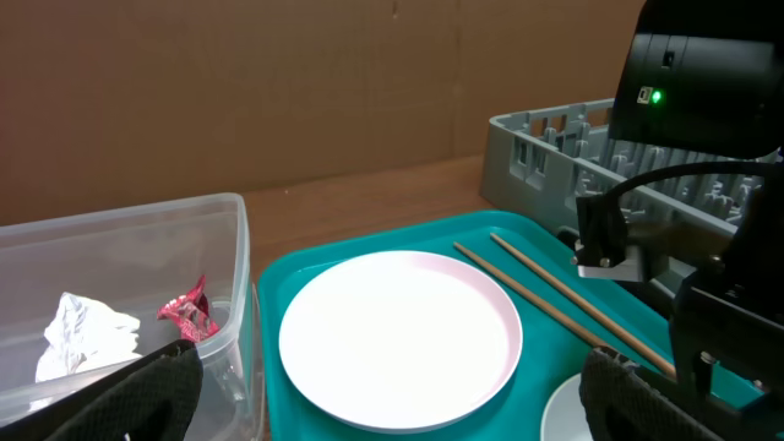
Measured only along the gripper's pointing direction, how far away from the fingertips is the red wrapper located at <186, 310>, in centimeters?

16.2

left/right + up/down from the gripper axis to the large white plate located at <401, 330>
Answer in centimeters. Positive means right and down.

(0.7, 14.9)

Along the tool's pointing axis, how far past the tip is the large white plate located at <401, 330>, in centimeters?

18.2

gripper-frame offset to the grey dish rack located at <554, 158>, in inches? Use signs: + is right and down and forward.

(6.6, 1.9, 12.9)

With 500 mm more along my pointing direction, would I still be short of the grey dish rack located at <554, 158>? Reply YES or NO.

NO

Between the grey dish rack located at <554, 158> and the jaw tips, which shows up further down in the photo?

the jaw tips

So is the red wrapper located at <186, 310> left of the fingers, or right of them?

left

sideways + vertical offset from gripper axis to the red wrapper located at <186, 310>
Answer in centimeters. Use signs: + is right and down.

(-15.1, 11.4)

